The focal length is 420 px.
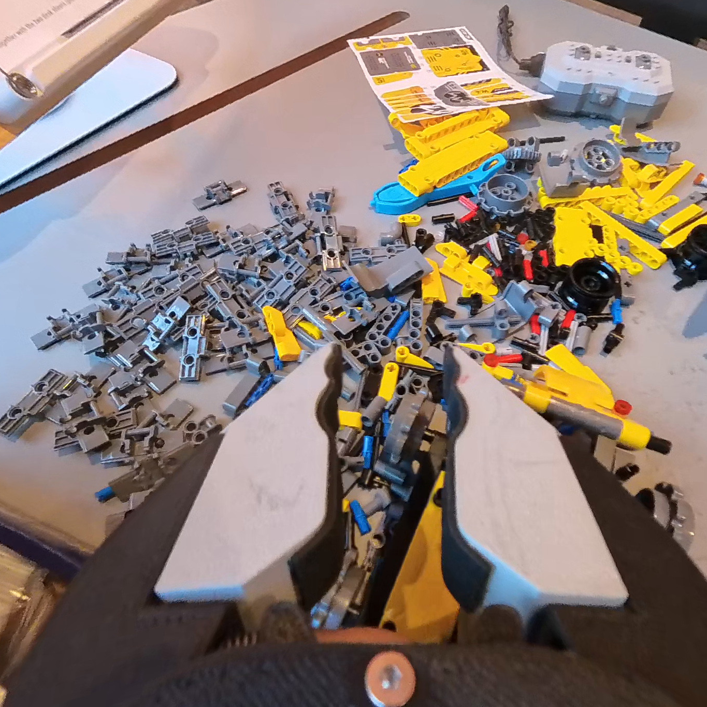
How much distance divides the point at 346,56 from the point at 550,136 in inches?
8.57

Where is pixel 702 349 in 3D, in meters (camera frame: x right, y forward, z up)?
(0.209, 0.229, 0.001)

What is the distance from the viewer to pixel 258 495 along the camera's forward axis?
78 millimetres

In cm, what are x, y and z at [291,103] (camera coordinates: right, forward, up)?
(-5.0, 39.3, 21.4)

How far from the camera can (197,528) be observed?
0.07 m

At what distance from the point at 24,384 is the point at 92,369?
1.42 inches

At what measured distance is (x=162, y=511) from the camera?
7.7 cm

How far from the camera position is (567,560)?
0.201ft

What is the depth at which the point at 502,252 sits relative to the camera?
0.27 m

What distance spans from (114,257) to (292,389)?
0.747 ft

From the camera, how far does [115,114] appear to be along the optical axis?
0.38m

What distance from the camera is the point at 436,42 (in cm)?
44.5

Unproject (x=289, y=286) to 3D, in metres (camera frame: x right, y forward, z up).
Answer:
(-0.036, 0.259, 0.038)

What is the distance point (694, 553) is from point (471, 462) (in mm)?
174

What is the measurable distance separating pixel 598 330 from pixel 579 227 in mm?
81

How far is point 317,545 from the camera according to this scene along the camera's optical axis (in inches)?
2.70

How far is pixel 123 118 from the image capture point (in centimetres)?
38.9

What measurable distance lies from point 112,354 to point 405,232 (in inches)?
7.57
